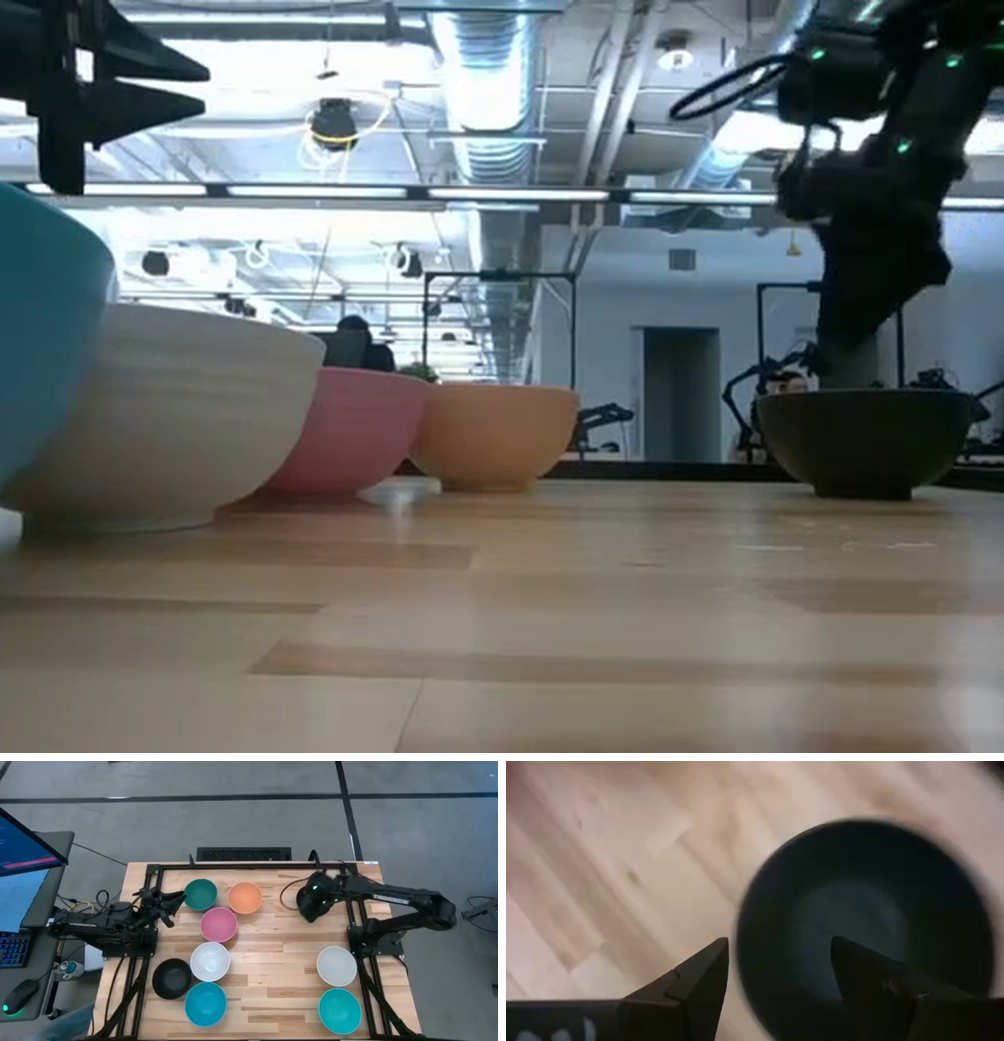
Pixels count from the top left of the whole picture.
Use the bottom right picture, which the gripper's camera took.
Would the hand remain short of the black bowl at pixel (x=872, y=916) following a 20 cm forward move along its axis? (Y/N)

N

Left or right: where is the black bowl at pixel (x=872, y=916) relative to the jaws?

right

